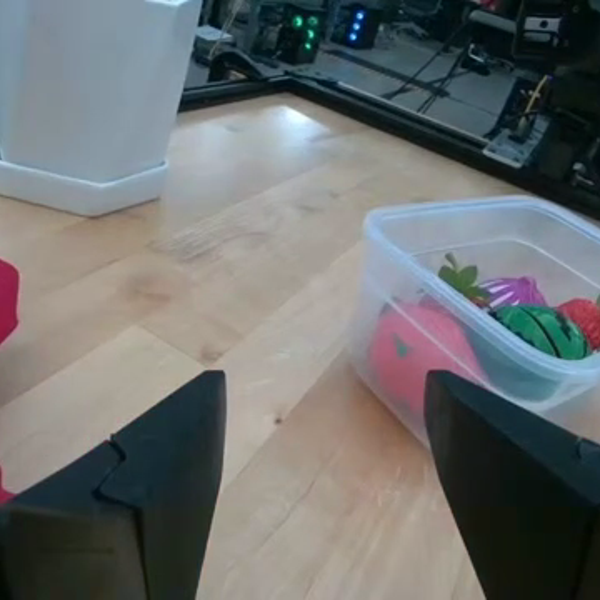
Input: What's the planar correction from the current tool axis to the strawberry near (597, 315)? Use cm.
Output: right by 15.5 cm and down by 4.6 cm
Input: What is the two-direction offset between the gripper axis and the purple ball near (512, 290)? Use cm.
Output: right by 12.9 cm and down by 4.7 cm
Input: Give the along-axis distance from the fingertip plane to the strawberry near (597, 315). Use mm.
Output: 167 mm
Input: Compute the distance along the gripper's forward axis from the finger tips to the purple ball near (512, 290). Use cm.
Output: 21.3 cm
